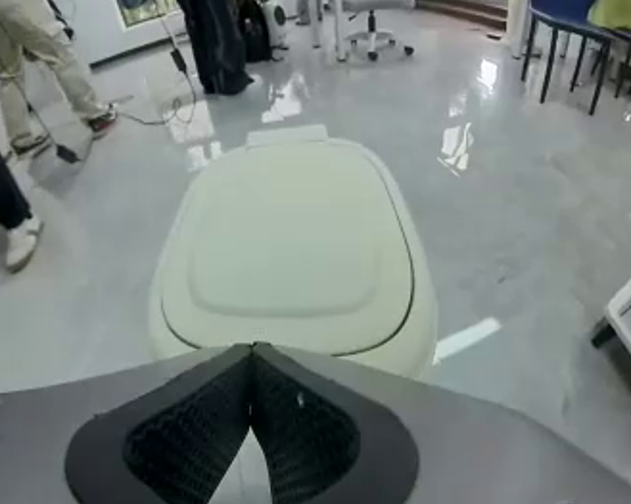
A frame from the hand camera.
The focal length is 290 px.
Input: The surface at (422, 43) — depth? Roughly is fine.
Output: 1.9 meters
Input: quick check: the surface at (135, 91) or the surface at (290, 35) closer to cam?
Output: The surface at (135, 91)
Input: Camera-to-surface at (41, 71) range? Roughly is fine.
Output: 1.7 meters
